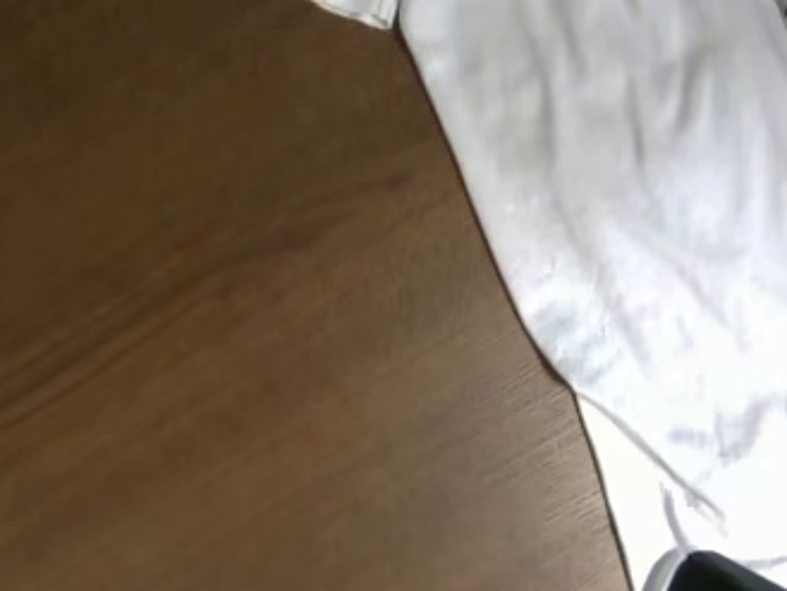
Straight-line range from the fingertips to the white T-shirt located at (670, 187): 32.9 centimetres.
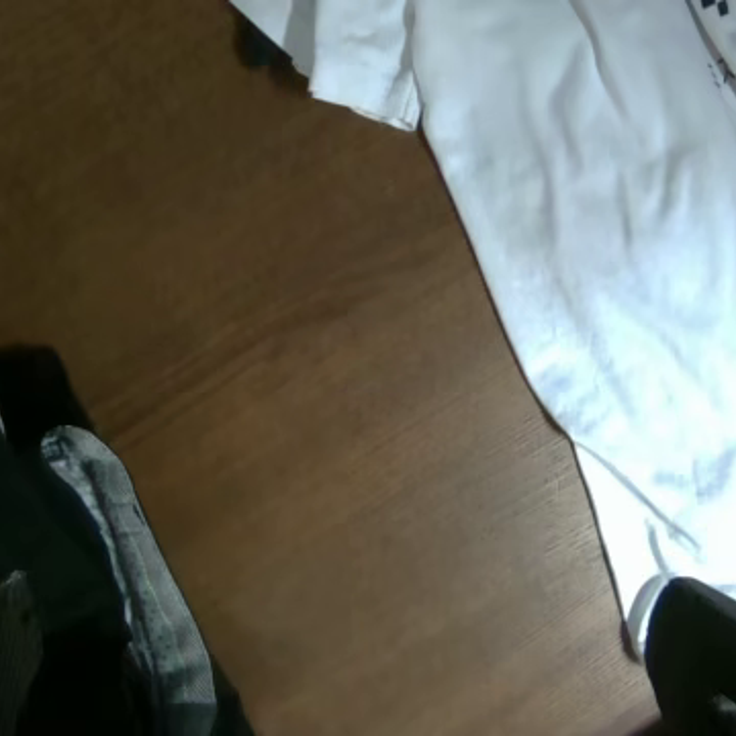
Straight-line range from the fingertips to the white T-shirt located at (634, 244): 32.5 centimetres.
